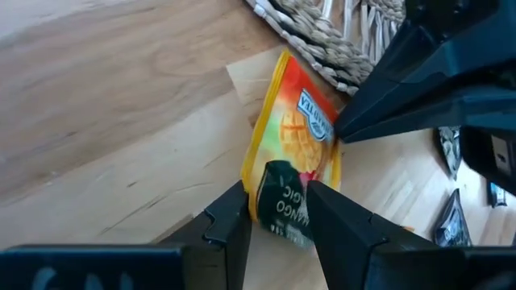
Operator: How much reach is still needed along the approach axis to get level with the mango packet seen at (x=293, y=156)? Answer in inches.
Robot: 0.2 inches
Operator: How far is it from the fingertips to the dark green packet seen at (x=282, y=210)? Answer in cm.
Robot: 0.9 centimetres
